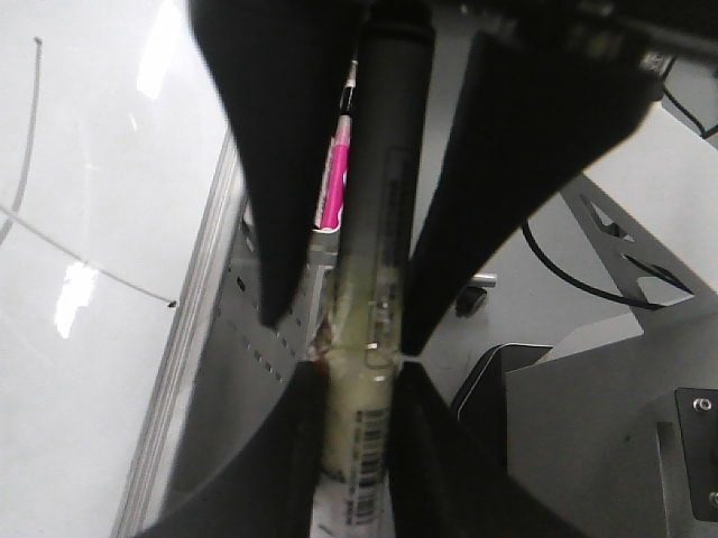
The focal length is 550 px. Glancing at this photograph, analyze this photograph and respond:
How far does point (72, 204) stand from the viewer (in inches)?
10.32

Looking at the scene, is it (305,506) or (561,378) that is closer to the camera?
(305,506)

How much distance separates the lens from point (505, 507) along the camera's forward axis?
6.7 cm

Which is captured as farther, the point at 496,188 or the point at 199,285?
the point at 199,285

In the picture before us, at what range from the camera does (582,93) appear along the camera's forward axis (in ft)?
0.25

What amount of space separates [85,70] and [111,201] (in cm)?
7.2

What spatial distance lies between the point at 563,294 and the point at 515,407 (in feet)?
1.41

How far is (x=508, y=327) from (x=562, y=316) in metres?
0.12

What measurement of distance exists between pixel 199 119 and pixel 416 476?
0.28 meters

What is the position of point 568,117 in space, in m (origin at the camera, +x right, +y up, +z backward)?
(0.029, 0.018, -0.078)

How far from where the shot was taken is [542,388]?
29.53 inches

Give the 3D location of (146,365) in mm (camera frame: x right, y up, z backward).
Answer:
(-100, -56, -262)

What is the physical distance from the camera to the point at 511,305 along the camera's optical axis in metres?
1.22

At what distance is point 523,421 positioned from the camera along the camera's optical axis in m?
0.83

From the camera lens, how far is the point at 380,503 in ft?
0.37

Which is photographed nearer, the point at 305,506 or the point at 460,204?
the point at 305,506

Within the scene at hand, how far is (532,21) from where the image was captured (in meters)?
0.07

